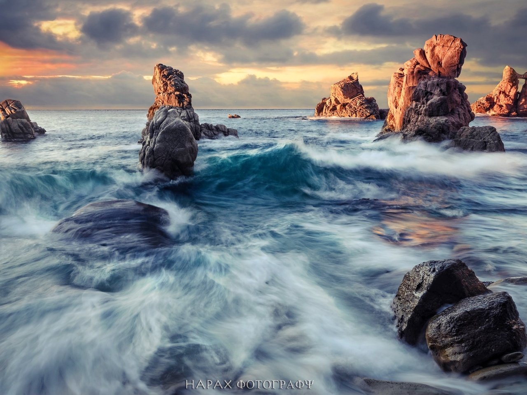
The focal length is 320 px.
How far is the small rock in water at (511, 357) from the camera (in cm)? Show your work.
Endpoints: (500, 360), (524, 355)
Real size ≈ 21.8 cm
Size in the image = sqrt((524 - 500)^2 + (360 - 355)^2) = 25 px
Depth = focal length * real size / size in the image = 320 * 21.8 / 25 = 279.0 cm
